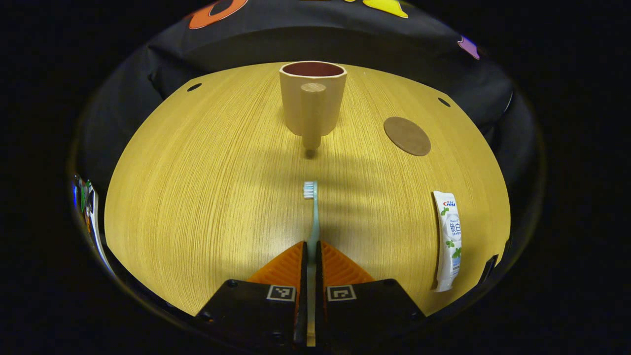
[request] please estimate depth for the point at (434, 194)
No need to be exact.
[reply] 6 in, roughly.
[request] How far back from the lens is the pale green toothbrush at (315, 230)? No need to be exact.
[reply] Depth: 6 in.
[request] Tell me the distance from the camera to the wooden desktop at (197, 172). No need to be exact.
[reply] The camera is 7 in from the wooden desktop at (197, 172).
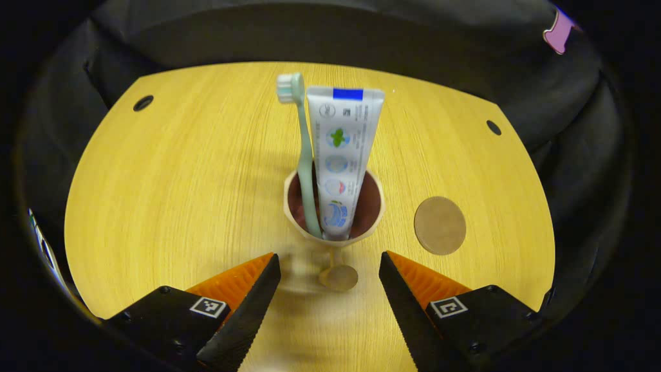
[request] please estimate depth for the point at (380, 315)
No need to be exact.
[reply] 7 in, roughly.
[request] How far back from the lens is the table at (181, 195)? No need to be exact.
[reply] Depth: 8 in.
[request] Tell me the distance from the camera to the point at (397, 275). No need to be exact.
[reply] The camera is 5 in from the point at (397, 275).
